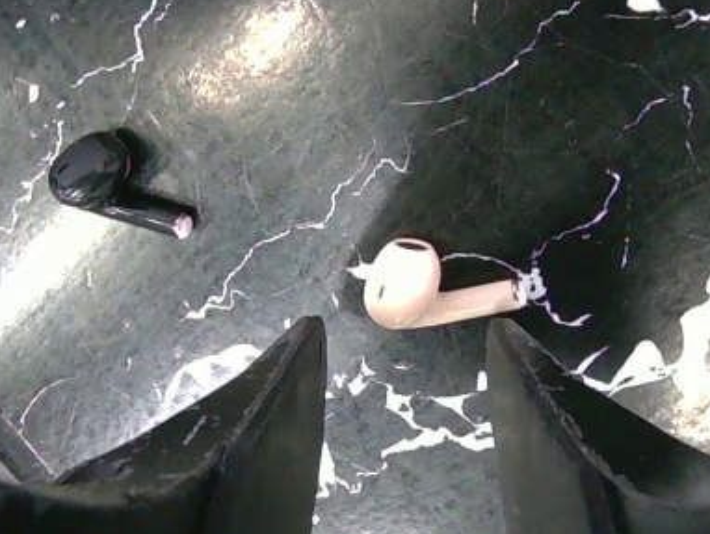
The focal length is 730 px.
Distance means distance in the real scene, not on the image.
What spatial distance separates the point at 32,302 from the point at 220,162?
0.071m

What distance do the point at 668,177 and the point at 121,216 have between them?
0.116 m

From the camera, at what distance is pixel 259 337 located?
174mm

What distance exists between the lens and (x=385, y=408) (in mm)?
169

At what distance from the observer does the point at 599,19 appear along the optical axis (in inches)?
4.87

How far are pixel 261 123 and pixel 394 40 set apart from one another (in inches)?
1.35

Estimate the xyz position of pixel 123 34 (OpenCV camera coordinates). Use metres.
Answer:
(-0.049, -0.050, 0.157)

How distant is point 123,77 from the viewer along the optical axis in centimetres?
16.1

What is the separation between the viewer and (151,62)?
0.157 m

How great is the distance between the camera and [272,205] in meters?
0.159

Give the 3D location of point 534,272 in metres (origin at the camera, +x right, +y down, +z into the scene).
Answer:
(0.036, 0.001, 0.145)

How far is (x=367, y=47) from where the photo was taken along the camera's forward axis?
0.459 feet

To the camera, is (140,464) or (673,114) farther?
(673,114)

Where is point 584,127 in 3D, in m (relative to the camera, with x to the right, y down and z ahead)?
(0.043, -0.026, 0.131)

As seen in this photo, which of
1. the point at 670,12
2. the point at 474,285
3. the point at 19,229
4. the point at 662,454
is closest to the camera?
the point at 662,454

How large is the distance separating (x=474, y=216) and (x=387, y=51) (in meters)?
0.037

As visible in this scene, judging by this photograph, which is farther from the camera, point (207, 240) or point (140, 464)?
point (207, 240)

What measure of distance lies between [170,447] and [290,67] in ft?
0.286

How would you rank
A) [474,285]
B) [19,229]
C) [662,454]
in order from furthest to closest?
[19,229] → [474,285] → [662,454]

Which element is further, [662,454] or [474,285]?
[474,285]

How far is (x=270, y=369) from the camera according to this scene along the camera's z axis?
0.114m

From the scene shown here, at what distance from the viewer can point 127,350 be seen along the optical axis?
18.9 cm

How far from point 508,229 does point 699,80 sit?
44 millimetres
